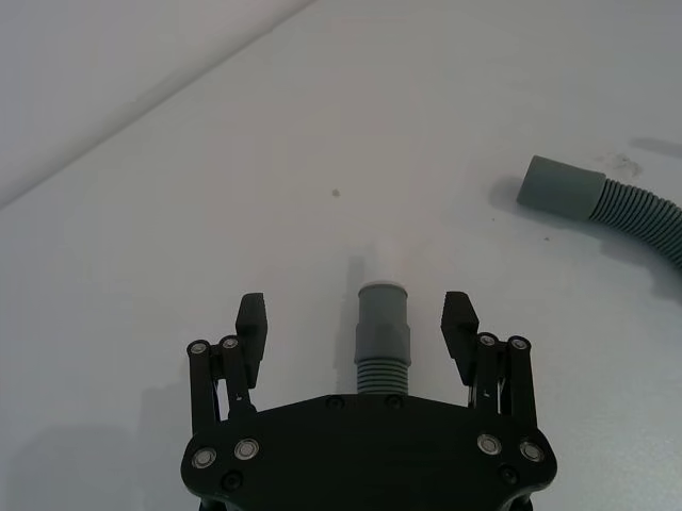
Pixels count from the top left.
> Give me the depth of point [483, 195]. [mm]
296mm.
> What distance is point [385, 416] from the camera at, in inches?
4.3in.
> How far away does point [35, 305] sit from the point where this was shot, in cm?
29.8cm.
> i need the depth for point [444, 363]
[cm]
24.2cm.
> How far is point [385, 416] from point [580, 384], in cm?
16.7cm.
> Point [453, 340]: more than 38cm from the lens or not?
No.
